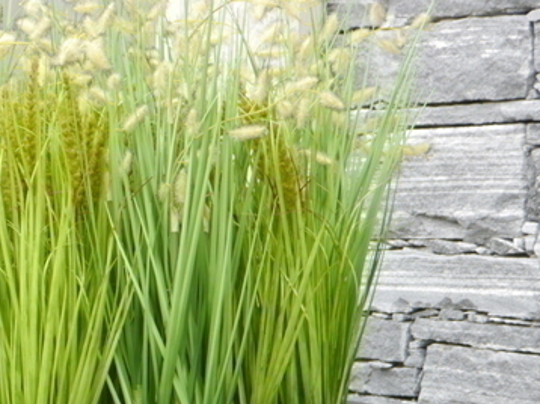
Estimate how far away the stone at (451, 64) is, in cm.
411.7
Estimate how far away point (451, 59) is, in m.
4.061
